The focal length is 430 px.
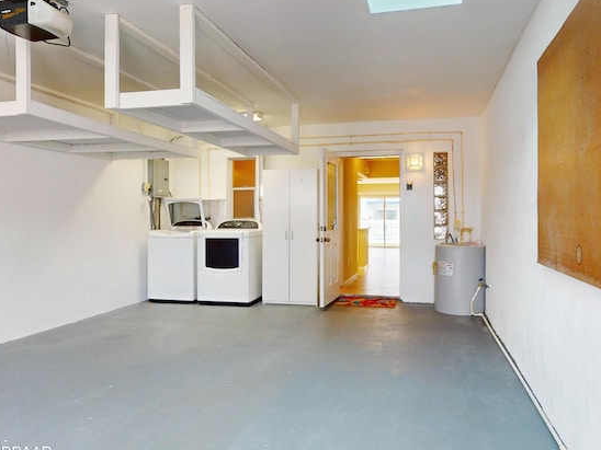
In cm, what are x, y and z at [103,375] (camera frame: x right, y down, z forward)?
(-150, 114, 328)

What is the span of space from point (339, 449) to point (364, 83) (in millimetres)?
3477

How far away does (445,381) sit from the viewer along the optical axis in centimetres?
310

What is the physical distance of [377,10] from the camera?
2858mm

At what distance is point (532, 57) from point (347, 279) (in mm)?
5381

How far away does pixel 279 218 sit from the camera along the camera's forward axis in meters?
5.90

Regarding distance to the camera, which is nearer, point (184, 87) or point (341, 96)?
point (184, 87)

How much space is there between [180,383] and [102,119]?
3892 mm

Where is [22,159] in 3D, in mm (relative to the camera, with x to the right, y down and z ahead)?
(-2855, -678, 4365)

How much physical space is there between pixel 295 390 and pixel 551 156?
7.16 ft

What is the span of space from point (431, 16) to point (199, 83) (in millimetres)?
2590

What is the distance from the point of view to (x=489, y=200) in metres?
4.90

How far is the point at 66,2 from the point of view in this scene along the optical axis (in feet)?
9.04

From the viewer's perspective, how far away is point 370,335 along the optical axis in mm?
4337

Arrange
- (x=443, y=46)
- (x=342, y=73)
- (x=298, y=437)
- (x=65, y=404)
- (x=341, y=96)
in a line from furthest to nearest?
1. (x=341, y=96)
2. (x=342, y=73)
3. (x=443, y=46)
4. (x=65, y=404)
5. (x=298, y=437)

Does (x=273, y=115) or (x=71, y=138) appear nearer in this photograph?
(x=71, y=138)

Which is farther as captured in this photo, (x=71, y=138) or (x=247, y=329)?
(x=247, y=329)

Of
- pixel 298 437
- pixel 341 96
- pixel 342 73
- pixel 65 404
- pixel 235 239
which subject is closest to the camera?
pixel 298 437

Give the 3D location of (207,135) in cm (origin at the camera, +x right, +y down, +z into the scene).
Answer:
(-90, -87, 411)

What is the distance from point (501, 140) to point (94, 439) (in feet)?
13.3

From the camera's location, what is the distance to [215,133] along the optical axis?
4.09m

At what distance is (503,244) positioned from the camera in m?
3.97

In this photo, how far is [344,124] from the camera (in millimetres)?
6363
